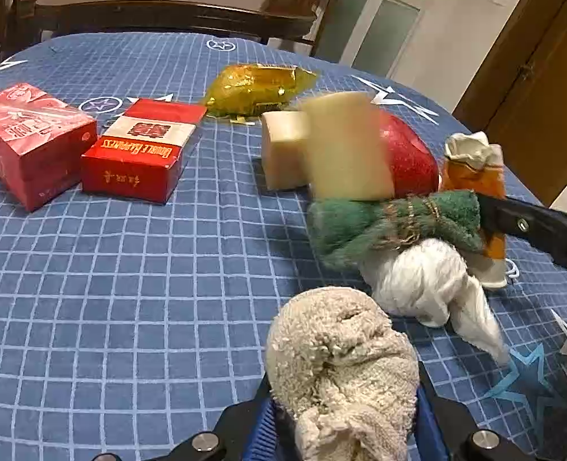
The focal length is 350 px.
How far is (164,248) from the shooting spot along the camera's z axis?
15.0cm

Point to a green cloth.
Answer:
(394,225)

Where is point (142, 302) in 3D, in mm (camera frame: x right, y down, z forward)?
(-56, 26, 127)

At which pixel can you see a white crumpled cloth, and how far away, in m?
(429,273), 0.127 m

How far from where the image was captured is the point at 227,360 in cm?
11.8

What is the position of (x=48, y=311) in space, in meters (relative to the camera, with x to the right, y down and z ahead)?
(-0.094, 0.026, 0.112)

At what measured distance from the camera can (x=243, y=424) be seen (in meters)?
0.079

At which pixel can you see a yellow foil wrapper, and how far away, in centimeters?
(258, 85), 26.0 centimeters

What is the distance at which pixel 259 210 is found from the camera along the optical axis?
0.186m

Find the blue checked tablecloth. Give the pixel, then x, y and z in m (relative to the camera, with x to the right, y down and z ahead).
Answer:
(58, 285), at (-0.094, 0.017, 0.121)

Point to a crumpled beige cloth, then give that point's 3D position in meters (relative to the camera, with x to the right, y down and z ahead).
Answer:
[343,370], at (0.015, 0.037, 0.086)

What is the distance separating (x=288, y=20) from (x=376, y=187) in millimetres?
1026

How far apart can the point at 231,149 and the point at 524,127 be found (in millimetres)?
2026

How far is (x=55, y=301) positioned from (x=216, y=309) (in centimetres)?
6.8

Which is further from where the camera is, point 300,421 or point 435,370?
point 435,370

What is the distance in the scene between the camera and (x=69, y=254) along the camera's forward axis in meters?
0.134

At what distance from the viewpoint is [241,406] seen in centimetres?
8.8

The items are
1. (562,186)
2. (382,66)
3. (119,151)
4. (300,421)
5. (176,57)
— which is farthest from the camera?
(382,66)

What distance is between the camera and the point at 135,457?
0.083m

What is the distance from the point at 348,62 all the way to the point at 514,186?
6.987 feet

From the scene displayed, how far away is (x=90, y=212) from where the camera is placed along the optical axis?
0.155m

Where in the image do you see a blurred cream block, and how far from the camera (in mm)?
(346, 145), 136 mm

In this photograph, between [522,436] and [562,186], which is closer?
[522,436]
